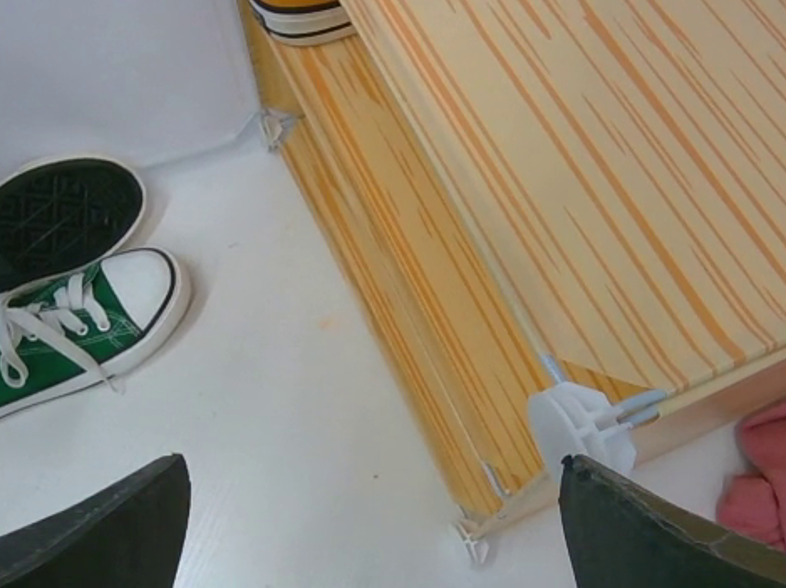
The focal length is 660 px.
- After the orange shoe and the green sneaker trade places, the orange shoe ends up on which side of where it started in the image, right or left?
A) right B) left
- B) left
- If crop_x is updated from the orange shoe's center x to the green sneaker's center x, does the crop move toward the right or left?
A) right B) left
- B) left
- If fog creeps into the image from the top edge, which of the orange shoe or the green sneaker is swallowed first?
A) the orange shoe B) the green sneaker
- A) the orange shoe
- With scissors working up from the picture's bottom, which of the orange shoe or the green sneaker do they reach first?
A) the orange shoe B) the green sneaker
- B) the green sneaker
